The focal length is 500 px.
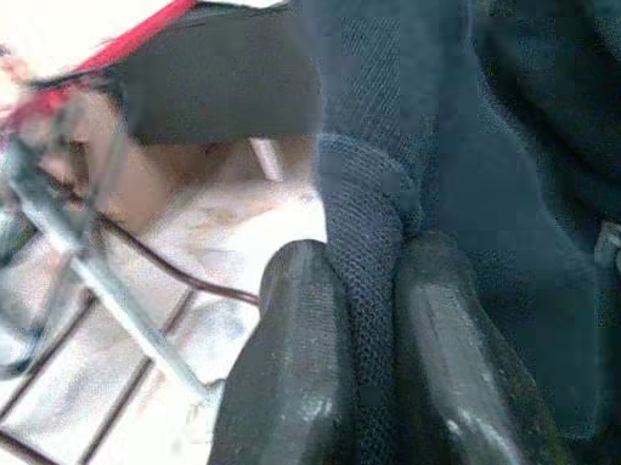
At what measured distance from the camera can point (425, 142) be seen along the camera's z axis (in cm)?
8.9

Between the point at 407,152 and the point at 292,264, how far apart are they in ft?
0.092

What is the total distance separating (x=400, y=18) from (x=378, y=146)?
24mm

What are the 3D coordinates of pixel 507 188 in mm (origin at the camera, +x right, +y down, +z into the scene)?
(43, -10, 106)

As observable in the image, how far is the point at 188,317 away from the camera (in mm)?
1107

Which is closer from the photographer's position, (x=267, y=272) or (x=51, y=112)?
(x=267, y=272)

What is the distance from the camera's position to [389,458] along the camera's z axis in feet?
0.213

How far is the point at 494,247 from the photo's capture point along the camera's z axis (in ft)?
0.353

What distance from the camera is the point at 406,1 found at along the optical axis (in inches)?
3.38

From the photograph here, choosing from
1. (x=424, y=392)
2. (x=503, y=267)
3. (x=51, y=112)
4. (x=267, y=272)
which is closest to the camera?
(x=424, y=392)

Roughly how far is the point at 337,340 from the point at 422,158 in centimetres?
4.2

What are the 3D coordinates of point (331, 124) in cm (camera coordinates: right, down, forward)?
(0.4, -1.9, 8.6)

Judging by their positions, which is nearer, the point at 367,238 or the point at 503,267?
the point at 367,238

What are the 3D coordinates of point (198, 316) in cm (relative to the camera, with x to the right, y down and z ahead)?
(-24.8, 18.6, 110.2)

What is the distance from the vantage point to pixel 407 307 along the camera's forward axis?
0.068 metres

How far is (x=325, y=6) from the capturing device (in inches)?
3.46

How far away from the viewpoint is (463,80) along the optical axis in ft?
0.318

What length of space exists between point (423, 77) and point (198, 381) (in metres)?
0.643

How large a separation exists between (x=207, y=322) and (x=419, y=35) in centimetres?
105.1

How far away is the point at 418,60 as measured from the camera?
0.283 ft

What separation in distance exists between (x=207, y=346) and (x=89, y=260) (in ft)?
1.841

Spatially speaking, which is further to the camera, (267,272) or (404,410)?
(267,272)

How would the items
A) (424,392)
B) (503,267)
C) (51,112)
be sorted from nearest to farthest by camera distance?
(424,392)
(503,267)
(51,112)
